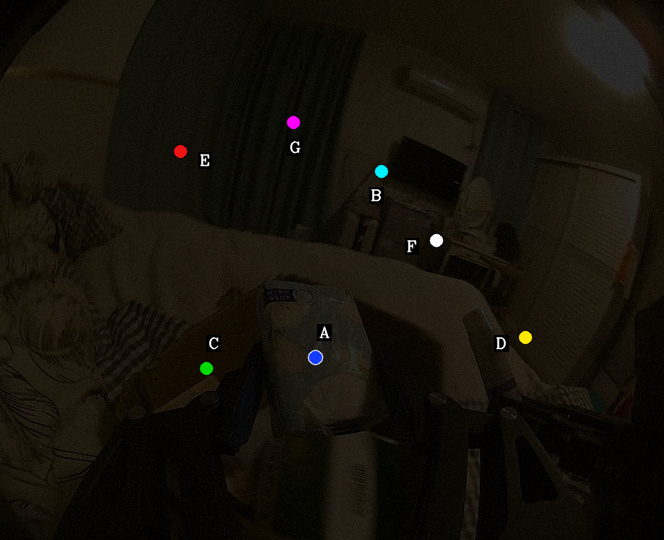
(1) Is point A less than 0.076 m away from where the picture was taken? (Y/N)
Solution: N
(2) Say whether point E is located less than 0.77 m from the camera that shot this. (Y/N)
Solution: N
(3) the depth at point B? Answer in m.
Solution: 2.12 m
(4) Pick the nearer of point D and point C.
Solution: point C
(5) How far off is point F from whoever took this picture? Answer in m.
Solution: 2.21 m
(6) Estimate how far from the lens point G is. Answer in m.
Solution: 1.91 m
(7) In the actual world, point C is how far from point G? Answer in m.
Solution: 2.27 m
